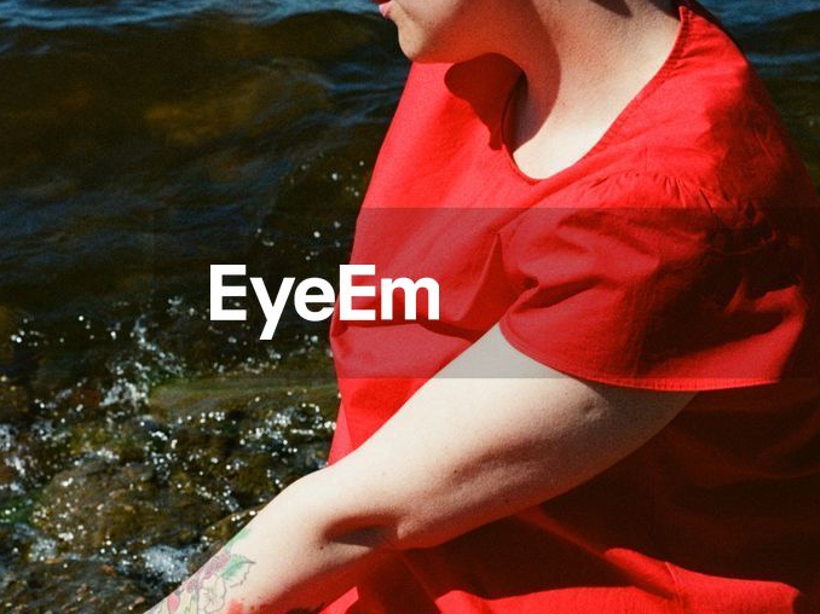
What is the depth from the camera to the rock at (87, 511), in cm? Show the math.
Edge pixels: (33, 512), (158, 513)
Physical size across the line of sight ~ 35.1 cm
Apparent size = sqrt((158 - 33)**2 + (513 - 512)**2) = 125 px
Focal length ~ 1740 px
Depth = focal length * physical size / apparent size = 1740 * 35.1 / 125 = 488.6 cm
